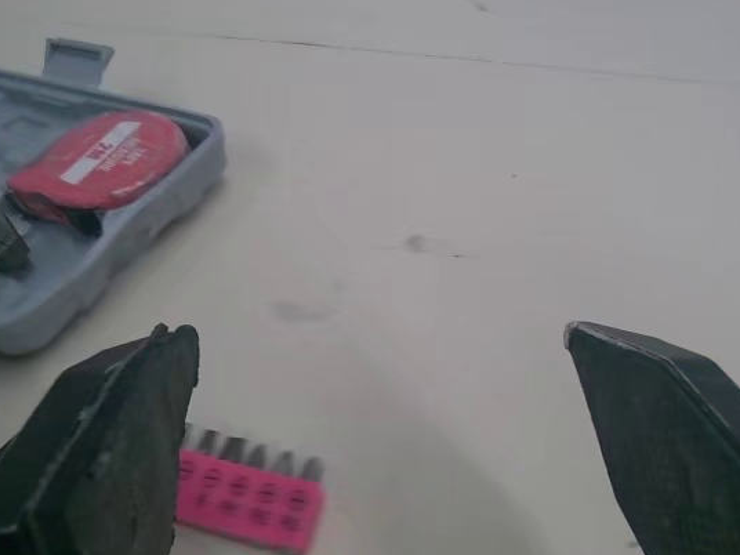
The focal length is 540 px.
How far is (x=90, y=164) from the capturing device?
0.194 meters

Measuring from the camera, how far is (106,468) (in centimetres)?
5.9

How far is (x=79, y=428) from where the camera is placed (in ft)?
0.191

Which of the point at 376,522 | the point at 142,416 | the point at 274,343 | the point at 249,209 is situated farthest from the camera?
the point at 249,209

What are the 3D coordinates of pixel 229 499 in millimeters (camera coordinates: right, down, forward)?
(-33, 52, 126)

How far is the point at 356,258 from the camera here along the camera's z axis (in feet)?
0.587

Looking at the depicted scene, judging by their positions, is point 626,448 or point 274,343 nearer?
point 626,448

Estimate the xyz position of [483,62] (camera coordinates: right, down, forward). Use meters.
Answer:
(0.055, -0.104, 0.267)

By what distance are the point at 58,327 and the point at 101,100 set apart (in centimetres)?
12.8

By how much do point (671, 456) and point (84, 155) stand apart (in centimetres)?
20.5

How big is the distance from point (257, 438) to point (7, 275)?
0.108 meters

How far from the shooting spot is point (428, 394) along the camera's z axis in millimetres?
141

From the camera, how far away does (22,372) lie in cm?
15.2

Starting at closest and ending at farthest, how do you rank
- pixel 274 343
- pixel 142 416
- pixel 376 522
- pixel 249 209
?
pixel 142 416
pixel 376 522
pixel 274 343
pixel 249 209

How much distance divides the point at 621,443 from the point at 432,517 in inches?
2.06

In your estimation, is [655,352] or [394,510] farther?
[394,510]

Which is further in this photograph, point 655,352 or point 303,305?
point 303,305

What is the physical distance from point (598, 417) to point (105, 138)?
0.631 ft

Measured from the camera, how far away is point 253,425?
0.452 ft

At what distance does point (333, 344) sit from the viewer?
155 millimetres

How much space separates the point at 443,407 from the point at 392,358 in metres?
0.020

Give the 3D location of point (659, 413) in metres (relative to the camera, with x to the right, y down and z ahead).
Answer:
(0.039, 0.018, 0.073)

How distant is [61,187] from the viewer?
0.621ft
